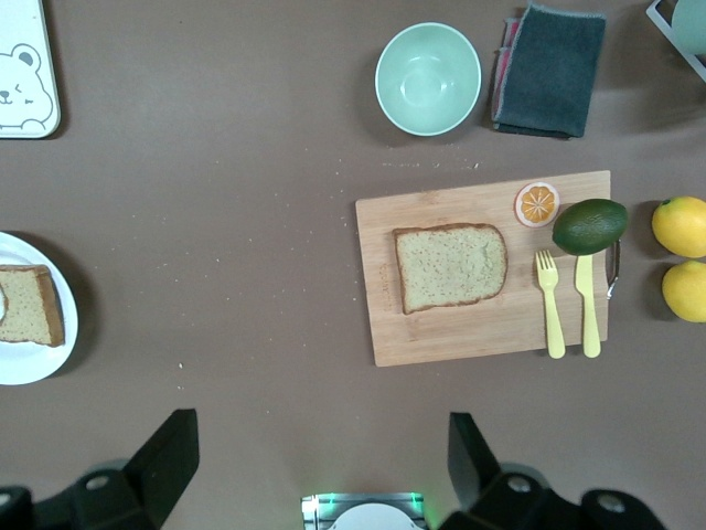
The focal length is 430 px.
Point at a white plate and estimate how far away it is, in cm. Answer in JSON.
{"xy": [25, 361], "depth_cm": 60.6}
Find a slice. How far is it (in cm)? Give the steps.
Position in the image: (449, 264)
Edges: (400, 271), (506, 258)
Span in pixels = √((506 - 400)² + (271 - 258)²) = 107 px
Actual span ≈ 13.8 cm
Depth = focal length · actual span / span in pixels = 430 · 13.8 / 107 = 55.5 cm
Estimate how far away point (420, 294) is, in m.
0.565
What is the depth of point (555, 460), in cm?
66.0
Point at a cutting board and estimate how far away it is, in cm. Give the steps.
Position in the image: (505, 322)
Edges: (482, 186), (501, 352)
Span in pixels = √((501 - 482)² + (352 - 186)²) = 167 px
Actual span ≈ 23.5 cm
Depth = focal length · actual span / span in pixels = 430 · 23.5 / 167 = 60.5 cm
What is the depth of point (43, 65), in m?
0.527
